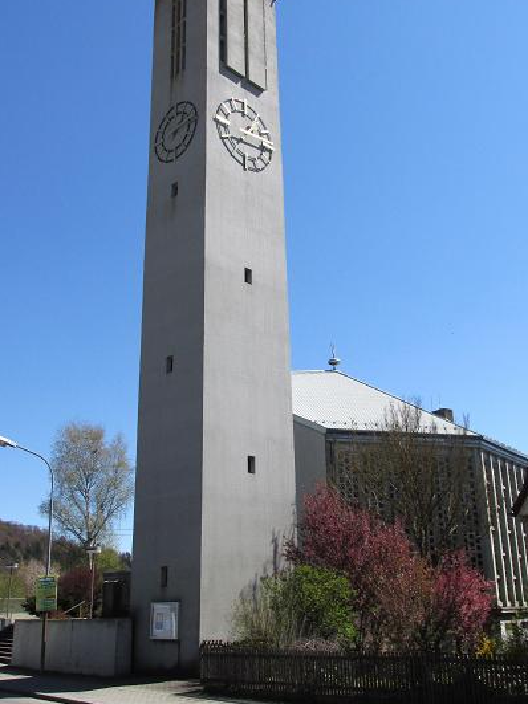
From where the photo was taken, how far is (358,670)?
16.0m

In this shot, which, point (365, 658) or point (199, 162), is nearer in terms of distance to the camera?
point (365, 658)

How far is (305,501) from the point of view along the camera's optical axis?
92.3 ft

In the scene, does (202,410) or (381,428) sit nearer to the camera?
(202,410)

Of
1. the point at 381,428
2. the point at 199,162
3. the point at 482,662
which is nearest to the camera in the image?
the point at 482,662

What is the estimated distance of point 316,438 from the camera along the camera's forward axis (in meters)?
35.9

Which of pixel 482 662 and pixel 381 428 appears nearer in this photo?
pixel 482 662

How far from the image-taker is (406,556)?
19.6 m

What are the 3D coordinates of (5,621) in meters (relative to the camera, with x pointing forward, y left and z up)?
(34.27, 11.84, -12.35)

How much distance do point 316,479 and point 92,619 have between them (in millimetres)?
12826

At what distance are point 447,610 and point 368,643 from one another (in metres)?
3.45

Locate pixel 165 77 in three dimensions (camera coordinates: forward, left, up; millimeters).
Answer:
(32790, 4439, 12340)

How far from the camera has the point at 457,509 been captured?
102 ft

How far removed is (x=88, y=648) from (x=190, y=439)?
767cm

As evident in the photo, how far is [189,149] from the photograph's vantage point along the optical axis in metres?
30.0

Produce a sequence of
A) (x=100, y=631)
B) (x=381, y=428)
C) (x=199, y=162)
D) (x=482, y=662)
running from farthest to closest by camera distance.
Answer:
1. (x=381, y=428)
2. (x=199, y=162)
3. (x=100, y=631)
4. (x=482, y=662)

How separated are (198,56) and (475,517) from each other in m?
23.7

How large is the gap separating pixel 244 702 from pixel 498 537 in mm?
20760

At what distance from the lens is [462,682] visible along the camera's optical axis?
46.7 ft

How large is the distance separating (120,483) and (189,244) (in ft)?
103

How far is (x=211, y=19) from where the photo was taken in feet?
105

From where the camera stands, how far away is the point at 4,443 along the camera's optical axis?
26286 millimetres

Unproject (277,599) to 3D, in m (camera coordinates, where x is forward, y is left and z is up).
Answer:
(24.01, -0.45, -8.02)
